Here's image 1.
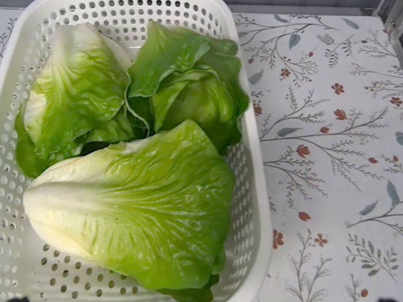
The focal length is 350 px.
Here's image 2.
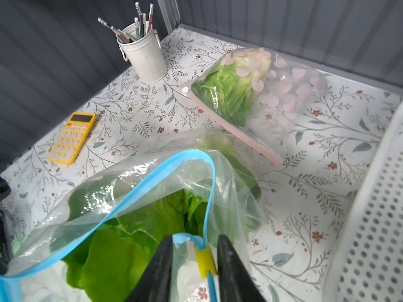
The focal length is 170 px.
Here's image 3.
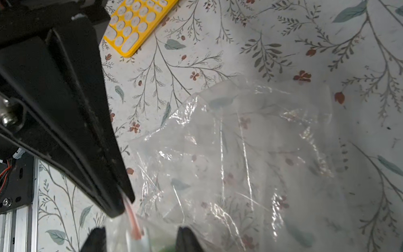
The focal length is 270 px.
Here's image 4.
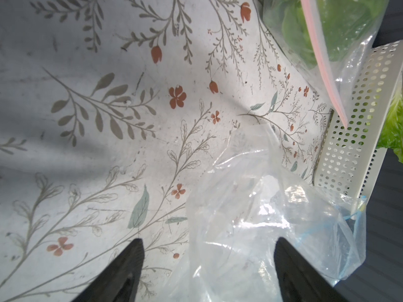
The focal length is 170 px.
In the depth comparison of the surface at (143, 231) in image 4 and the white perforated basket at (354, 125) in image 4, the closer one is the surface at (143, 231) in image 4.
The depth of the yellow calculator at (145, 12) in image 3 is 39.9 cm.
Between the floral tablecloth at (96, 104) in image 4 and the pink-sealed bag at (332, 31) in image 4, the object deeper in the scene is the pink-sealed bag.
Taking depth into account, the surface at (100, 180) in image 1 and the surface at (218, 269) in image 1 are 11.7 cm apart.
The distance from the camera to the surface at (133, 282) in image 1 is 33.0 cm.
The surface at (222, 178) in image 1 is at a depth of 27.0 cm.
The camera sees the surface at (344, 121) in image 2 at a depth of 32.2 cm.
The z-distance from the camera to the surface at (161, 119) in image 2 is 41.8 cm.
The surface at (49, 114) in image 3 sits 9.5 cm from the camera.
